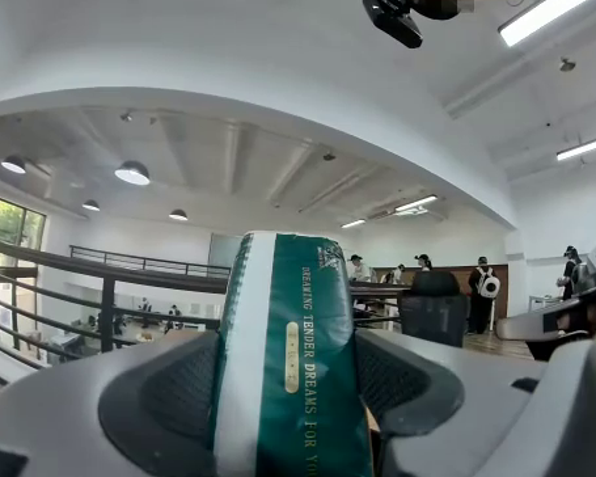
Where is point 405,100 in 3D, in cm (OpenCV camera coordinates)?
(126.4, -159.9, 188.3)

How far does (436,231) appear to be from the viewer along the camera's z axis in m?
4.78

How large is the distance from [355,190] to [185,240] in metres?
5.35

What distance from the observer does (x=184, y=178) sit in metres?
5.25

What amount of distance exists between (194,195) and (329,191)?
4280mm

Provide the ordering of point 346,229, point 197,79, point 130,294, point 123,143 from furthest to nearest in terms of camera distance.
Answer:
point 346,229 → point 130,294 → point 123,143 → point 197,79

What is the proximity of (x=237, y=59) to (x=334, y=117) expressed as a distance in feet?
2.93

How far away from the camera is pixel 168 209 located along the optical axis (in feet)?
18.14

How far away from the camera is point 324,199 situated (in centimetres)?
595.9

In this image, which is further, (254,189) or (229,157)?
(254,189)

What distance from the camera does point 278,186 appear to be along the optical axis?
5698mm

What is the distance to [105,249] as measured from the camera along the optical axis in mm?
4597

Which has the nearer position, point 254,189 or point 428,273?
point 428,273

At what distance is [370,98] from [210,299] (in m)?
6.00

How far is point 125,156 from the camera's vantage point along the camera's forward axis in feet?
12.59

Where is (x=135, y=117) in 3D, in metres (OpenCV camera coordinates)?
(-3.054, -2.324, 2.722)

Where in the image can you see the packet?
[294,384]

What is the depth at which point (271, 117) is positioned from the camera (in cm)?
127.7
